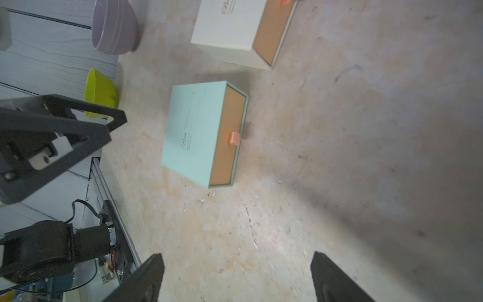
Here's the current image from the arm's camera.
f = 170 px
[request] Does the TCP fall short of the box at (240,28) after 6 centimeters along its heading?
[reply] Yep.
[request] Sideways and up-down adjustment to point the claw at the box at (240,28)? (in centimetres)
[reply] 0.0 centimeters to the right, then 11.7 centimeters up.
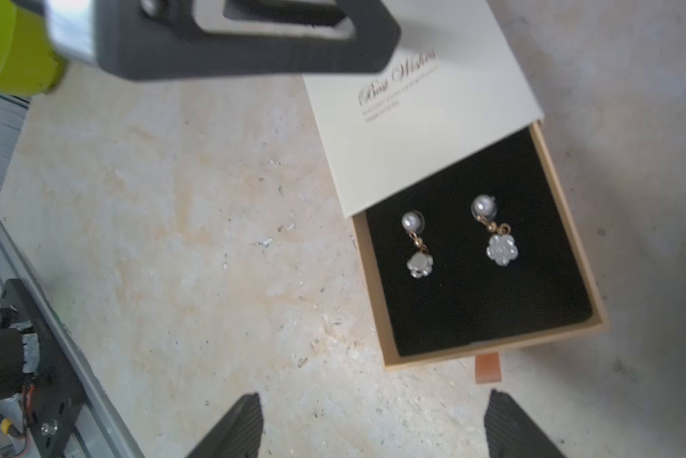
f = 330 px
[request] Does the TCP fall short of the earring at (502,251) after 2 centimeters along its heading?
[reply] Yep.
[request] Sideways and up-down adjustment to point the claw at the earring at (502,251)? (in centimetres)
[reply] 5.1 centimeters to the right, then 1.5 centimeters up.
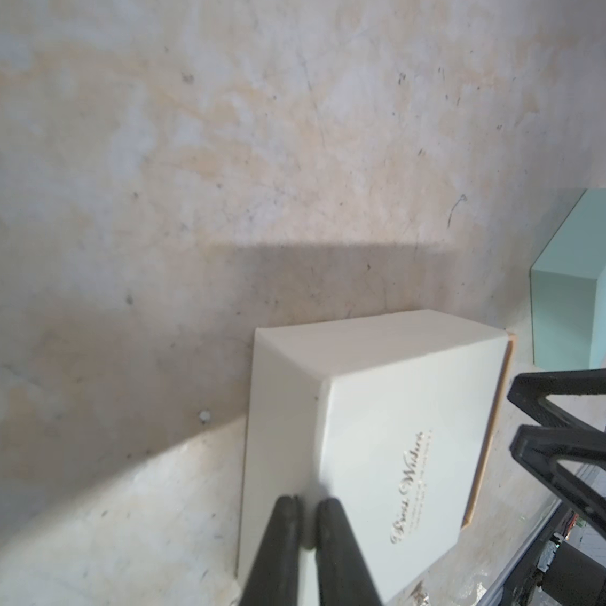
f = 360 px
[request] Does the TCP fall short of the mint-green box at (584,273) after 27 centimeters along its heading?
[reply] Nope.
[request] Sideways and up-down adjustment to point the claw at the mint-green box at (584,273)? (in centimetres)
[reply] 16.6 centimeters to the right, then 1.0 centimeters up.
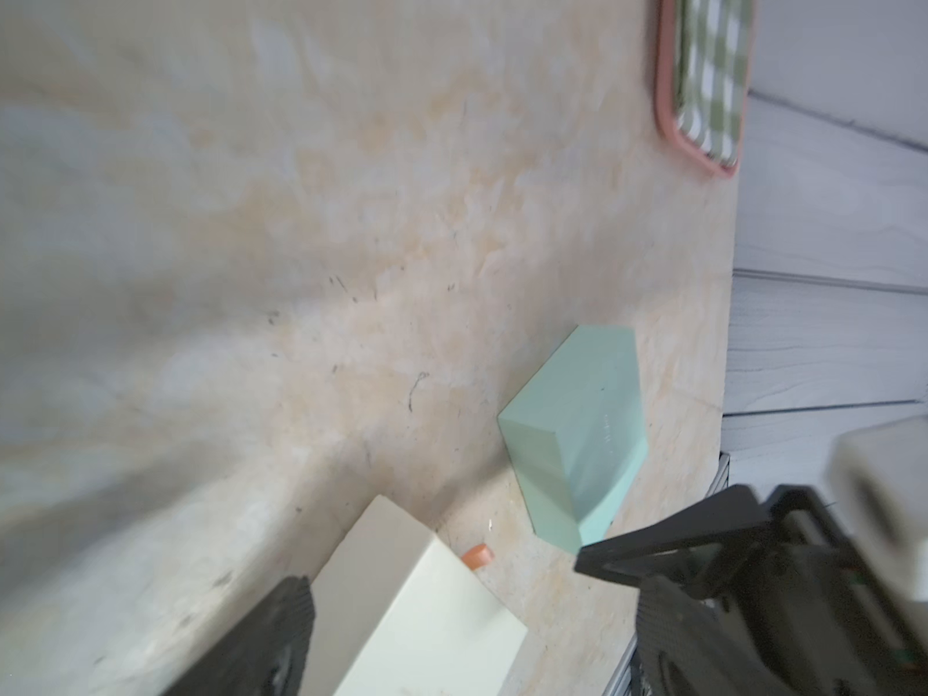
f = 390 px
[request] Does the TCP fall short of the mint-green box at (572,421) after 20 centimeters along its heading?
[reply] Nope.
